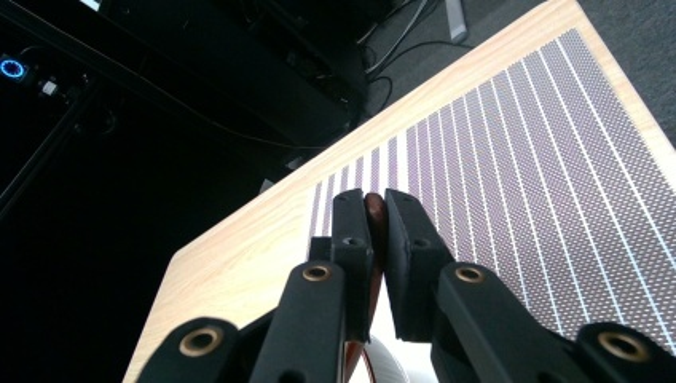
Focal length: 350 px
Q: camera to the spot at pixel (x=507, y=16) distance pls
I need it in centimetres. No need to be exact.
A: 129
Q: Please tell me the depth of the spot at pixel (x=260, y=99) as seen from the camera. I need it in centimetres. No need to be exact.
A: 156
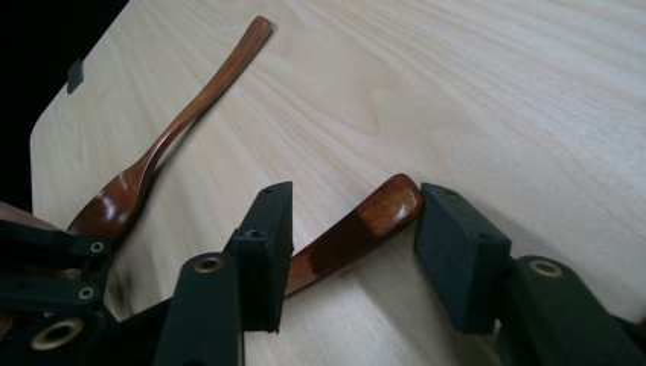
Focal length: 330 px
Q: camera to the spot at pixel (x=427, y=73) distance pls
I need it in centimetres. No need to be exact.
A: 13
Q: Please tell me the depth of the spot at pixel (x=584, y=109) as seen from the camera. I need it in centimetres. No need to be exact.
A: 10
